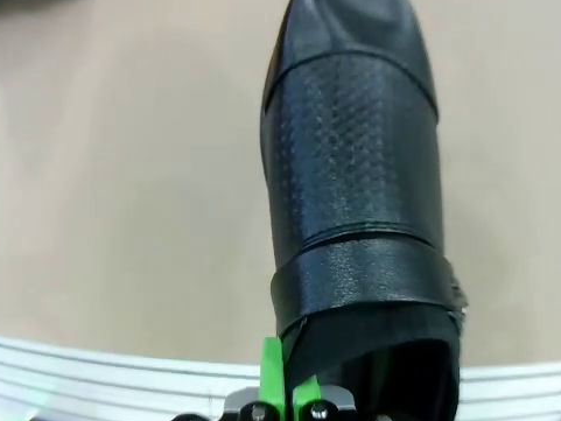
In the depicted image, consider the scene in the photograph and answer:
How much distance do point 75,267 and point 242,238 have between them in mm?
152

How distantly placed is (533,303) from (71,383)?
0.559 m

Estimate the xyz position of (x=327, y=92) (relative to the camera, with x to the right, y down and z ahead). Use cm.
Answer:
(1.6, -4.0, 14.0)

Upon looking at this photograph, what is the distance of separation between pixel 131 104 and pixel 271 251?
0.535 feet

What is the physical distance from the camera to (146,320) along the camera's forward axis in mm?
334

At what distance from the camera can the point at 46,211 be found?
33.5 cm

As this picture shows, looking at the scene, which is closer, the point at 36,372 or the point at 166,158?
the point at 166,158

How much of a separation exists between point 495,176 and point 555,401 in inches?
14.43

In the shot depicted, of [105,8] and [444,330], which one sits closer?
[444,330]

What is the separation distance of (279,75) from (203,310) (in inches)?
8.94

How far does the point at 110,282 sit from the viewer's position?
334 mm

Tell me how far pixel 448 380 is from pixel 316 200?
0.076 metres

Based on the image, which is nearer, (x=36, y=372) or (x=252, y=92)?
(x=252, y=92)

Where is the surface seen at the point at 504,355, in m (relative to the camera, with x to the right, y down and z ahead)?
(0.190, 0.119, 0.309)

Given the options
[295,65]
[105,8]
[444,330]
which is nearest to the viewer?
[444,330]

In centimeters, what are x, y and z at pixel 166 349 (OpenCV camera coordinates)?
(-9.7, 11.6, 33.5)

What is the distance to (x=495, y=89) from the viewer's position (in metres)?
0.296

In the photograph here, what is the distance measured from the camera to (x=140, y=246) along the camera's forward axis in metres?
0.329

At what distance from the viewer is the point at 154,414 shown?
0.489 metres

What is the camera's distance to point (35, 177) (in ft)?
1.095

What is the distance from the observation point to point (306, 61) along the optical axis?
0.146m

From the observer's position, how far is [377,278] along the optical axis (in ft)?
0.393

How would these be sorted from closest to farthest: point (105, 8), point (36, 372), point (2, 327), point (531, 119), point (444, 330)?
point (444, 330), point (531, 119), point (105, 8), point (2, 327), point (36, 372)
